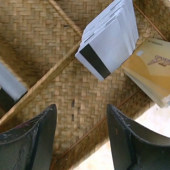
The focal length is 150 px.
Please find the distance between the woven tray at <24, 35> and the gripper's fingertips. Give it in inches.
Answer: ~6 inches
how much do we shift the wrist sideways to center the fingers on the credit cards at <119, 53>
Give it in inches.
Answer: Right: 2 inches
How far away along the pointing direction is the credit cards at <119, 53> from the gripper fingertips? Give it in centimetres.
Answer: ~7 centimetres
